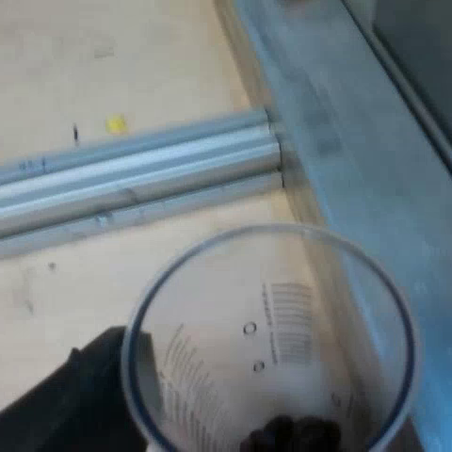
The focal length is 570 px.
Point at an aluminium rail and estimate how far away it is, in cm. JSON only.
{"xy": [129, 179], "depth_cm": 24.1}
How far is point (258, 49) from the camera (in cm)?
25.7
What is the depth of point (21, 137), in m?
0.300
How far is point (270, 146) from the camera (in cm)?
25.0
